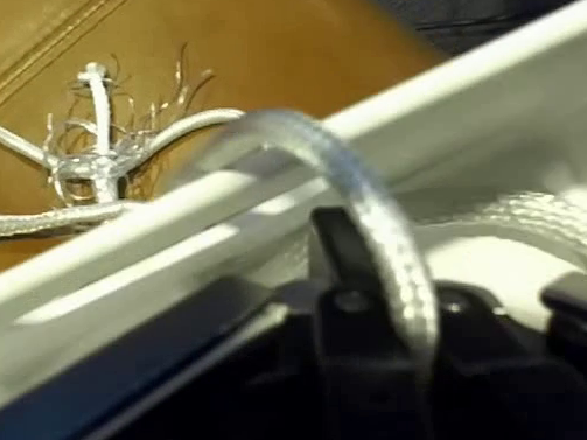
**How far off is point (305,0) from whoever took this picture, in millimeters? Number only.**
408

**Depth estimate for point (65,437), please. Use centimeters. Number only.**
9.5

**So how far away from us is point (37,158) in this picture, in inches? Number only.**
15.6

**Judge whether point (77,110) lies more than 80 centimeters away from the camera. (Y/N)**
N

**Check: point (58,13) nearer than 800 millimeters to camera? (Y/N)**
Y

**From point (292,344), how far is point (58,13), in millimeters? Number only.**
335

